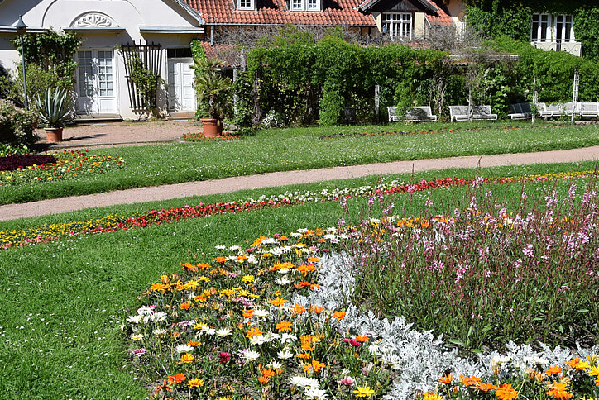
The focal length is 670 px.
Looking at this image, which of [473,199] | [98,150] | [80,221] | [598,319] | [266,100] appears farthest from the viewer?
[266,100]

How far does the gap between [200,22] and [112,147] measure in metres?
10.5

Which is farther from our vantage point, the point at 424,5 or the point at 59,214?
the point at 424,5

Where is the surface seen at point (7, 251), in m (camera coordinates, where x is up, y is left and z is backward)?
(-0.55, 3.13, -7.32)

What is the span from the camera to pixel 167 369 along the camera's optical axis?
170 inches

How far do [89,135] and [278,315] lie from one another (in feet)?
53.2

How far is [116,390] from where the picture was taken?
4195 mm

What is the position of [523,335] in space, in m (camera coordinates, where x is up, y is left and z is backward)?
(-0.88, -1.44, -4.32)

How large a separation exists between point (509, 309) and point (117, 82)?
2253cm

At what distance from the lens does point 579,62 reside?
24.7 meters

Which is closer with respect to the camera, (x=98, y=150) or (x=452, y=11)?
(x=98, y=150)

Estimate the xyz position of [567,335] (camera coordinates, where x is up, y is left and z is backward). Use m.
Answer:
(-0.89, -1.77, -4.42)

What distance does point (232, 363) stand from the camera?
4.37 meters

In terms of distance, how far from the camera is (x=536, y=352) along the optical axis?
424 centimetres

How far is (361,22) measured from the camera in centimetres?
2803

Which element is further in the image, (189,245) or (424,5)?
(424,5)

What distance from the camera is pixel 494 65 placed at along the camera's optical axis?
78.3ft

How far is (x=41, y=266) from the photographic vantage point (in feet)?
22.0

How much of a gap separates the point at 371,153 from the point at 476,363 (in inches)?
406

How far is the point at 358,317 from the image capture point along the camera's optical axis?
4.66 metres

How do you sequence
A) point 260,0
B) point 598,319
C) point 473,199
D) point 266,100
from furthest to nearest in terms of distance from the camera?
point 260,0, point 266,100, point 473,199, point 598,319

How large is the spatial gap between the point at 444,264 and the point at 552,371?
1.31 meters

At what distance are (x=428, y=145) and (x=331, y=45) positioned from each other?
694cm
